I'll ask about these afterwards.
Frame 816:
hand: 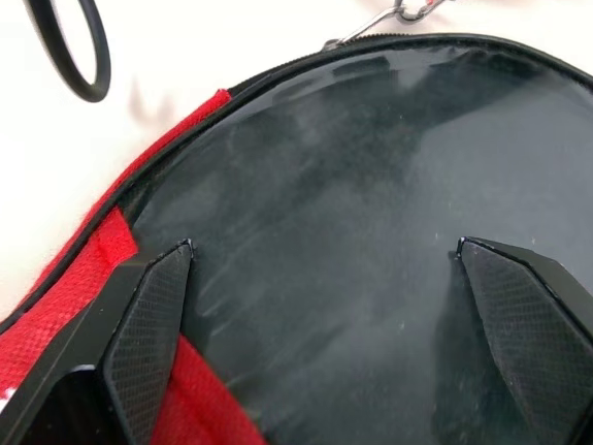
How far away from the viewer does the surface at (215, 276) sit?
9.9 cm
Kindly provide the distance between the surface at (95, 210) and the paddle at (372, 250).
7.3 cm
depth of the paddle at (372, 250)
10.6 cm
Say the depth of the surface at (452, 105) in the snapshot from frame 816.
12.9 cm
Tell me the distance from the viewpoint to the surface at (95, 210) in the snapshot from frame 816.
10.4 cm
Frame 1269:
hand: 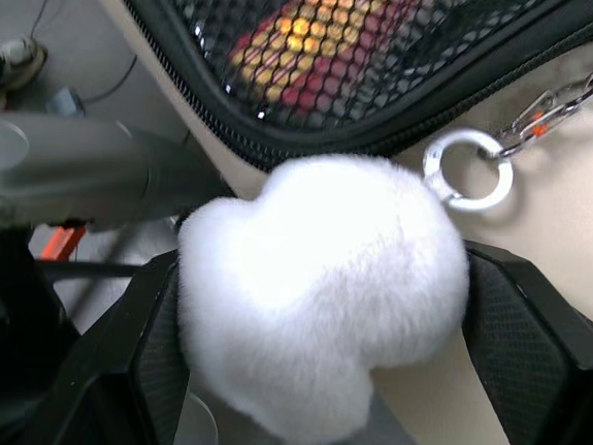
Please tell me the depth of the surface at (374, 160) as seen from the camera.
9.2 cm
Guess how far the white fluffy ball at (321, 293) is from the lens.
7.1 cm
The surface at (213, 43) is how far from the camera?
10.5 cm
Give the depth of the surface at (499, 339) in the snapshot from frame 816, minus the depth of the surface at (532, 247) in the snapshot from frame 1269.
-2.9 cm
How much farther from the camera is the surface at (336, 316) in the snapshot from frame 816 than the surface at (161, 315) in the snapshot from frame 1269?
2.7 cm
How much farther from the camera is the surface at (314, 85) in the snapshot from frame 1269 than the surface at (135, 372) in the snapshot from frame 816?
3.6 cm
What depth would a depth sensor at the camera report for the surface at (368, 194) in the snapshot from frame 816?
11.3 cm
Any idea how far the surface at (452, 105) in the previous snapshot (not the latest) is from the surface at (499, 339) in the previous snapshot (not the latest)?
7.6 cm
